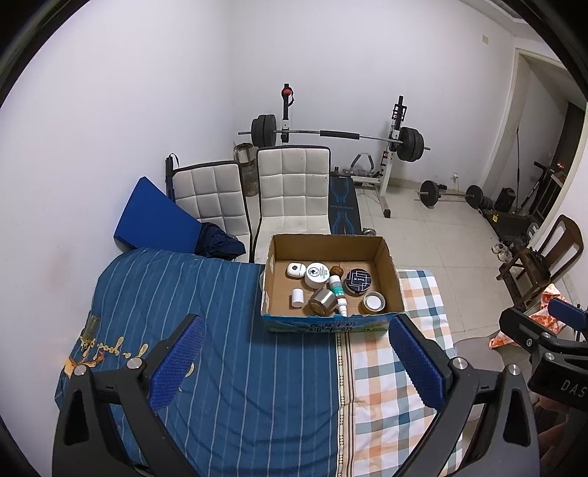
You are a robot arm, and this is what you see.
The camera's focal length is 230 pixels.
| the spot at (410, 99) depth (m) | 1.58 |
| the spot at (283, 177) depth estimate (m) | 1.14 |
| measured depth of the spot at (444, 259) (m) | 1.59 |
| larger camera distance the spot at (119, 215) or the spot at (241, 95) | spot at (241, 95) |
| the spot at (271, 168) z distance from camera (m) | 1.10 |
| the spot at (356, 104) z distance from camera (m) | 1.70 |
